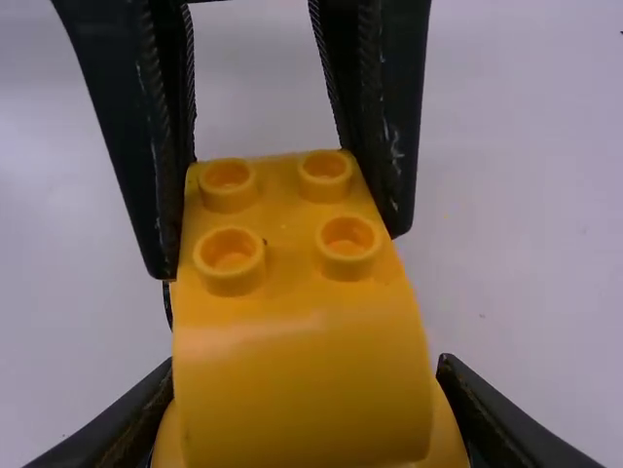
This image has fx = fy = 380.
Please tell me how far I should go up or down in the end effector's frame to center on the yellow block at pixel x=302, y=370. In centimeters, please. Format: JSON Count up as positive.
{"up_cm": 3.6}

What's the horizontal offset of the yellow block at pixel x=302, y=370 from the tool tip in this view in centimeters? Format: JSON Count left as positive.
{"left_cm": 0.2}

